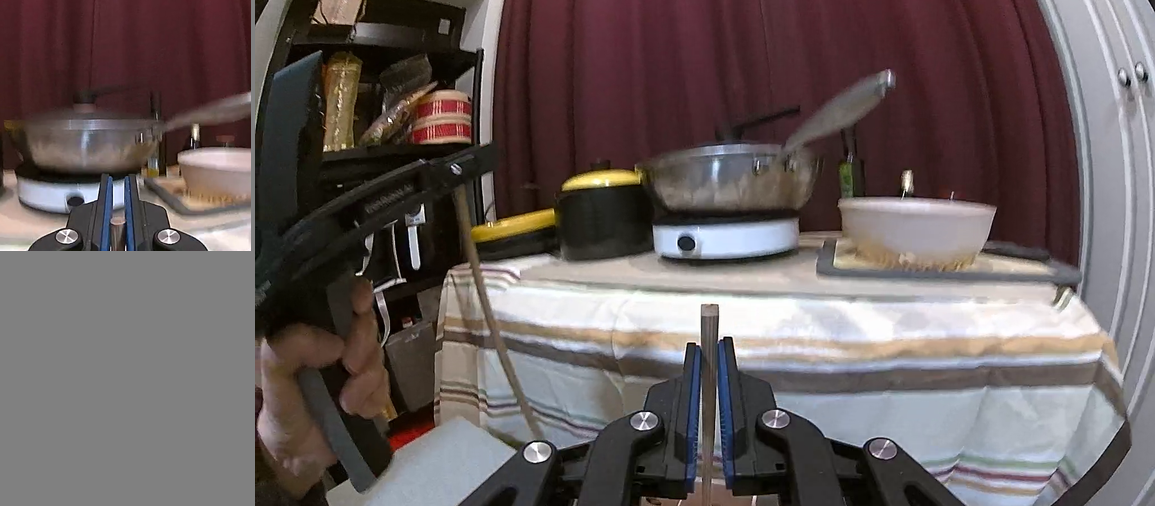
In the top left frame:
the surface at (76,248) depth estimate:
77 mm
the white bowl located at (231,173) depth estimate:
450 mm
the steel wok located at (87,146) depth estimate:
430 mm
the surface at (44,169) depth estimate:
462 mm
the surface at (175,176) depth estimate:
721 mm
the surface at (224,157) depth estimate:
619 mm
